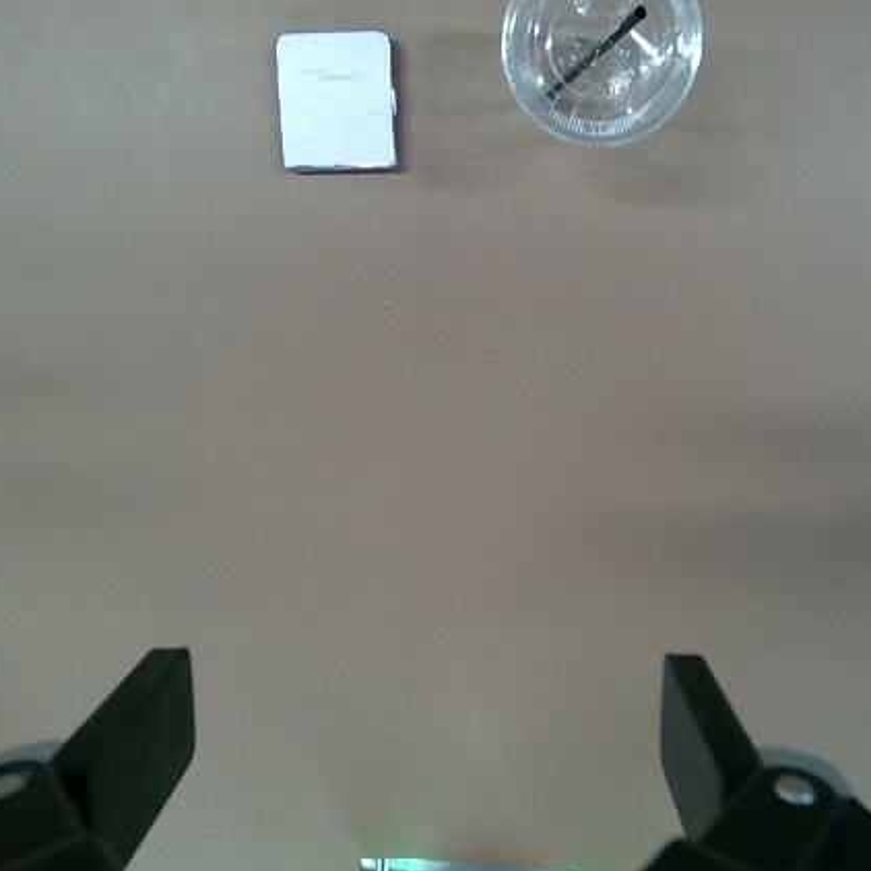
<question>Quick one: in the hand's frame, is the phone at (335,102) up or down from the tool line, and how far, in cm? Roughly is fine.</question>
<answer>up 20 centimetres</answer>
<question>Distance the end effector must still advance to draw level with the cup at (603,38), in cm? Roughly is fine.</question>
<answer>26 centimetres</answer>
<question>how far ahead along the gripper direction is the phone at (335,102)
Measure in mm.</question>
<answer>380 millimetres</answer>
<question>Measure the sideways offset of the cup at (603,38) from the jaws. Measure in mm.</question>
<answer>right 71 millimetres</answer>
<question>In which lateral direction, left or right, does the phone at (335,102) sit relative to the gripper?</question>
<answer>left</answer>
